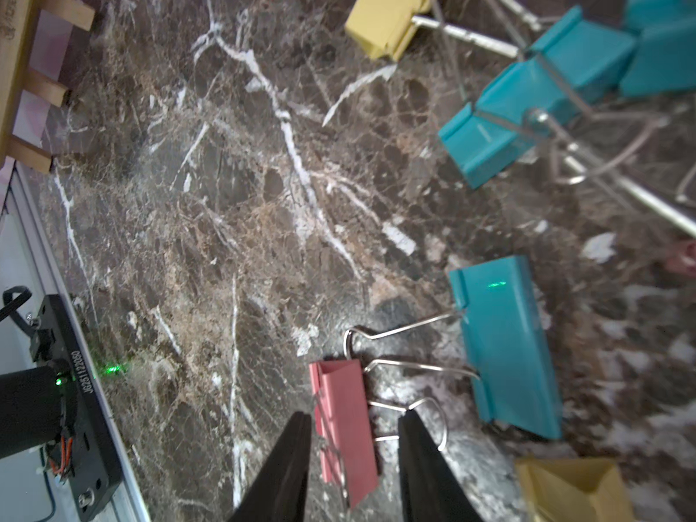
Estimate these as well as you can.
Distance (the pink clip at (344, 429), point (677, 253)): 0.124m.
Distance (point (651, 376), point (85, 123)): 0.435m.
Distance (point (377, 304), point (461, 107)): 0.083m.
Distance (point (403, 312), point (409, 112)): 0.081m.
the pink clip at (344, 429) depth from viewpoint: 0.121m.
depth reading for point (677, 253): 0.085m.
